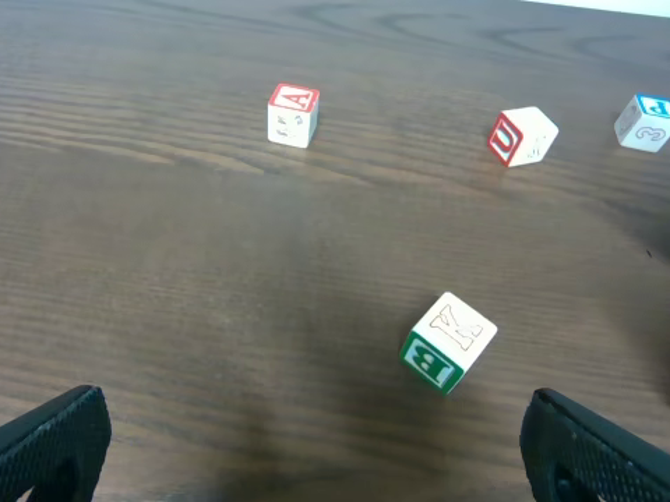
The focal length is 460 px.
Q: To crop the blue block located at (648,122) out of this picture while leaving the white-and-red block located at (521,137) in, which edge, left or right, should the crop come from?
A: right
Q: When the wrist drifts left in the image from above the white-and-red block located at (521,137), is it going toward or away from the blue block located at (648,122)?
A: away from
